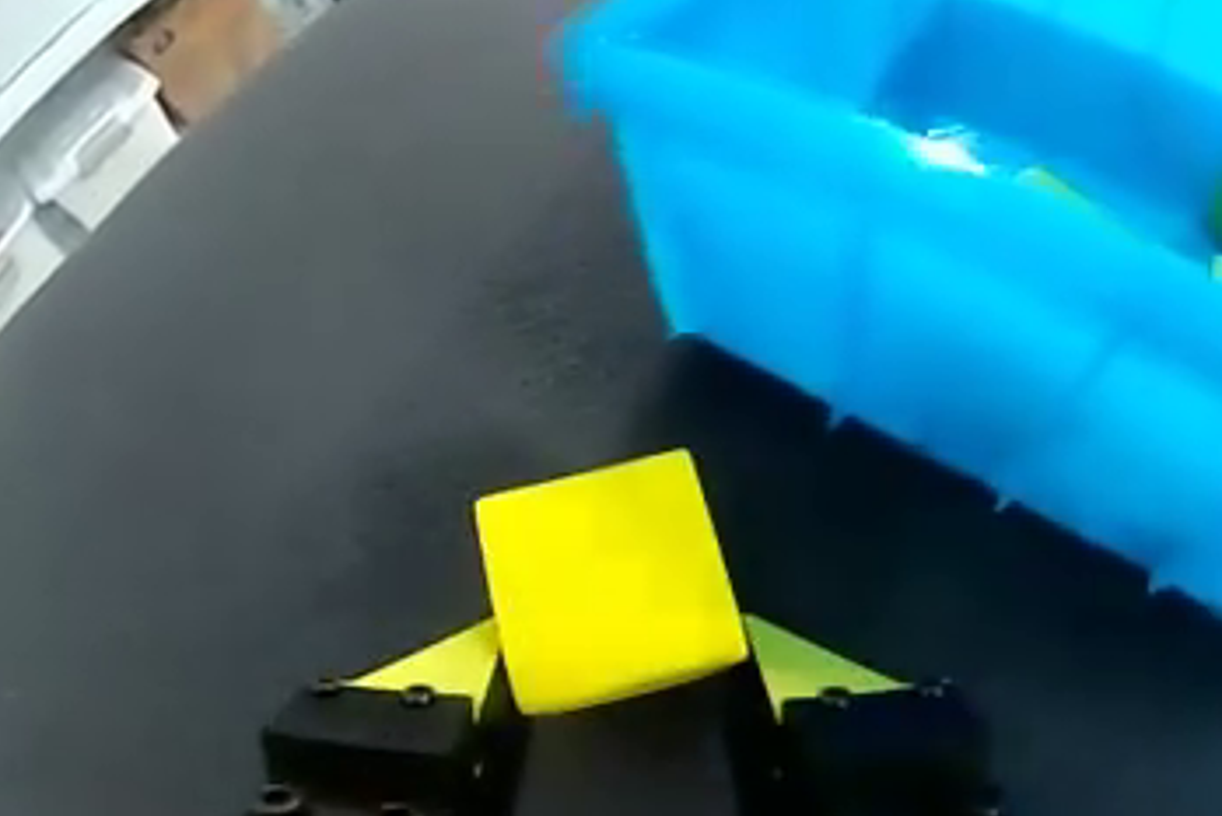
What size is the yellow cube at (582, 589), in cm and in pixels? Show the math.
Actual span: about 3.0 cm
Opposite edges: (495, 611), (719, 557)
Span in the image = sqrt((719 - 495)^2 + (611 - 557)^2) = 230 px
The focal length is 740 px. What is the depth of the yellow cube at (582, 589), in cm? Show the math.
Depth = focal length * actual span / span in the image = 740 * 3.0 / 230 = 9.7 cm
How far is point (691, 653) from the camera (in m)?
0.09
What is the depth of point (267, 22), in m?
1.28
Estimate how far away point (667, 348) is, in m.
0.15
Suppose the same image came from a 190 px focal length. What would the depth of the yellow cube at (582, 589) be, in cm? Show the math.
Depth = focal length * actual span / span in the image = 190 * 3.0 / 230 = 2.5 cm
